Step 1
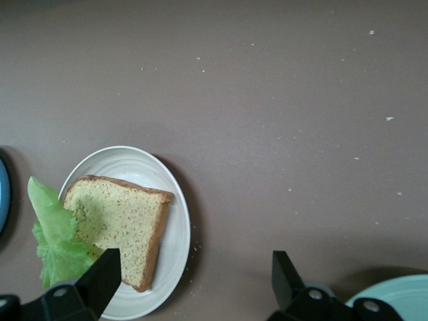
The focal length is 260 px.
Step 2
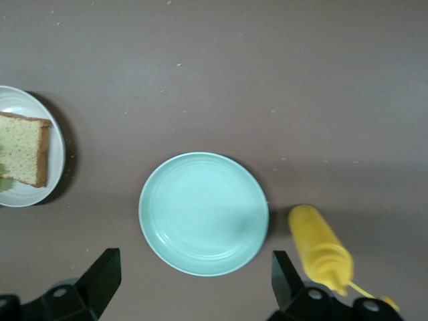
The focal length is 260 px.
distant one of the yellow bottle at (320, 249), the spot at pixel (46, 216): The spot at pixel (46, 216).
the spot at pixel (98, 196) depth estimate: 44.0 cm.
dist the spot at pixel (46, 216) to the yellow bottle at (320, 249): 45.5 cm.
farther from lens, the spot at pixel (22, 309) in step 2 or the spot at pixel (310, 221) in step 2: The spot at pixel (310, 221) in step 2.
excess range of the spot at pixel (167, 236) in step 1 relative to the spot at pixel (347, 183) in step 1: 5.5 cm.
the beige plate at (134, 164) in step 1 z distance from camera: 31.9 cm.
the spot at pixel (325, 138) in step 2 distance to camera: 37.4 cm.
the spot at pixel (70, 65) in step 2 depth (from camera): 40.7 cm.
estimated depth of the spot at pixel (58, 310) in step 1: 9.4 cm.
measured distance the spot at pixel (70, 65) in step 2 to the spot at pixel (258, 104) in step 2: 30.1 cm.
